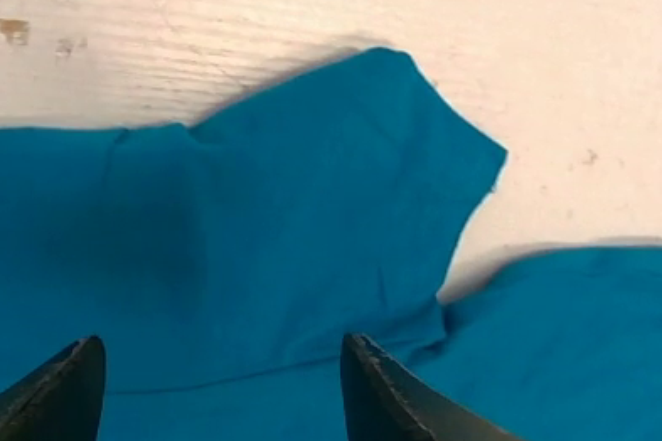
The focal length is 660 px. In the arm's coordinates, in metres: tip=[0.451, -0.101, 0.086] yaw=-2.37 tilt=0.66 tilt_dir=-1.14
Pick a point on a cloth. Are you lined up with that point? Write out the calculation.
Cloth: at (221, 248)
Where the gripper would land if lowered vertically: (179, 265)
Gap right in the image ≈ 0.013 m
Gap up in the image ≈ 0.005 m
Image right, in the arm's axes = (cos(yaw), sin(yaw)) = (cos(-2.37), sin(-2.37)) = (-0.717, -0.697)
Image up, in the arm's axes = (-sin(yaw), cos(yaw)) = (0.697, -0.717)
Move = gap right × image right + gap up × image up = 0.013 × (-0.717, -0.697) + 0.005 × (0.697, -0.717) = (-0.006, -0.013) m
New position = tip + move = (0.451, -0.101) + (-0.006, -0.013) = (0.445, -0.114) m
Length of the move = √((-0.006)² + (-0.013)²) = 0.014 m
Lined up (within 0.02 m)? 0.014 < 0.02, so yes
